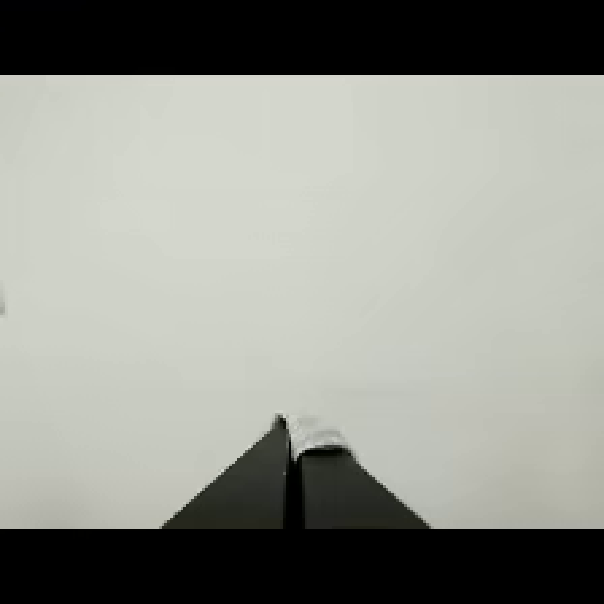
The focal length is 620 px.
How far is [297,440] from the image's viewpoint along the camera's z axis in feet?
0.487

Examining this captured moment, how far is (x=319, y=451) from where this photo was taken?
14.1 cm

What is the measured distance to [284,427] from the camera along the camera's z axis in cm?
15.9

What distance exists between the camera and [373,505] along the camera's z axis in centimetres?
11.4

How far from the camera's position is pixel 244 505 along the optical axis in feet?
0.381

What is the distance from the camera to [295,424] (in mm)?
163
